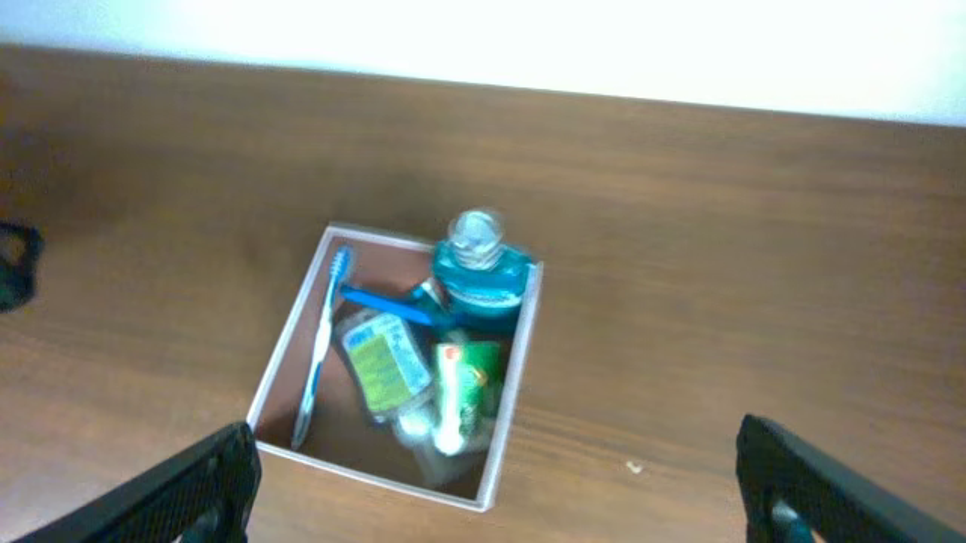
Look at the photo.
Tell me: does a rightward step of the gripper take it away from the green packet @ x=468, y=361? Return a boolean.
true
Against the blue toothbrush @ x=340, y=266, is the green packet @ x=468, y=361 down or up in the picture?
down
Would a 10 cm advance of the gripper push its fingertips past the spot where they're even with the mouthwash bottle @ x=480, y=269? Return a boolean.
false
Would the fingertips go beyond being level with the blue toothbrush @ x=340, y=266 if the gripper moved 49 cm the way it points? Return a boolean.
true
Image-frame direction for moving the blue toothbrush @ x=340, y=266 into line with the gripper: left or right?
right
